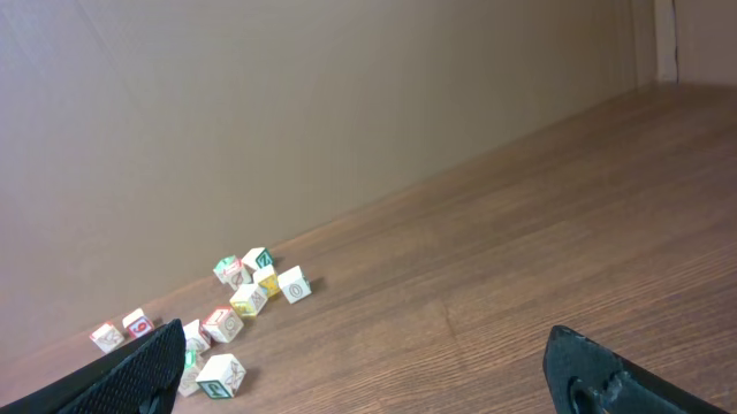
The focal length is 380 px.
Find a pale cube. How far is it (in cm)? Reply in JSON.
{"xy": [223, 323], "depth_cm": 44.8}
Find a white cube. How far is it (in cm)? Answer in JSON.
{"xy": [221, 375], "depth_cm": 35.7}
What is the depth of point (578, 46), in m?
0.57
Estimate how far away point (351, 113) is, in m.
0.58
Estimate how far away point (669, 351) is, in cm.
24.0
